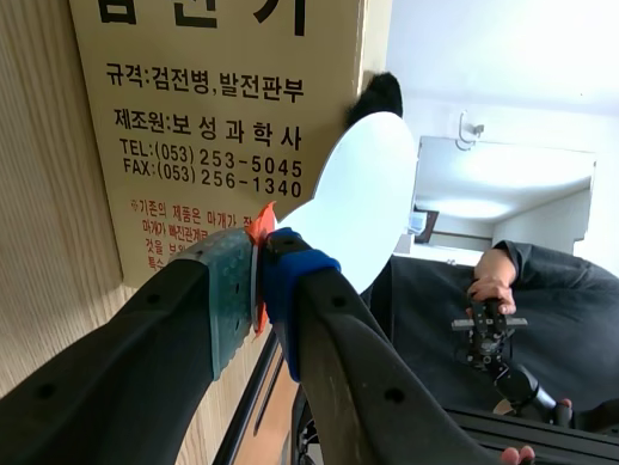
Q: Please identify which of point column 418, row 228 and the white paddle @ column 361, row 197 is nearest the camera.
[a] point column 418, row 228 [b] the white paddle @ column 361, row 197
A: b
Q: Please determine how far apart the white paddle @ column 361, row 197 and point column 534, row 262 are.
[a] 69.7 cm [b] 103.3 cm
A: b
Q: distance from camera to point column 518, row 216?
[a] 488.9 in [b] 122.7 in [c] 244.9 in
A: b
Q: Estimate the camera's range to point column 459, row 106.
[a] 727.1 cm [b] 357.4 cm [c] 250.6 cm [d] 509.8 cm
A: c
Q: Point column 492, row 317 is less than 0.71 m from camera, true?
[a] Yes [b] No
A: b
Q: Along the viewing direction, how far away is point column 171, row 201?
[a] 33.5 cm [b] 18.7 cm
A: b
